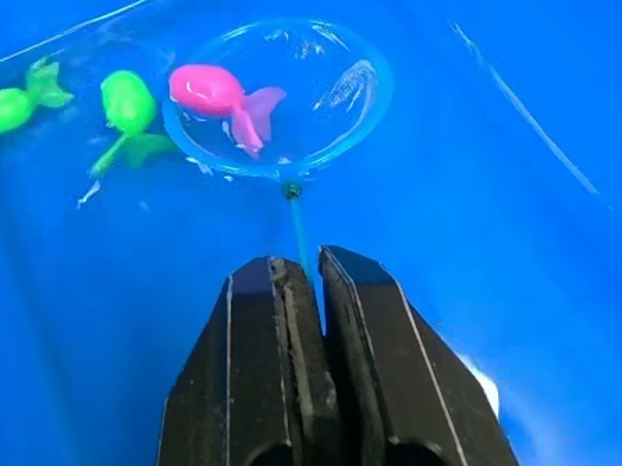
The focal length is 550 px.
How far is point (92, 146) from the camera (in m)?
0.181
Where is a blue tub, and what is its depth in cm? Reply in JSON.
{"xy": [529, 182], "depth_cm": 15.7}
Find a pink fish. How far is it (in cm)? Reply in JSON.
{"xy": [206, 89], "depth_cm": 16.8}
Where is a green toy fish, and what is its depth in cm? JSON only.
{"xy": [6, 109], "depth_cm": 18.5}
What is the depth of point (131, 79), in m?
0.179
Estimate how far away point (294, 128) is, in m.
0.166
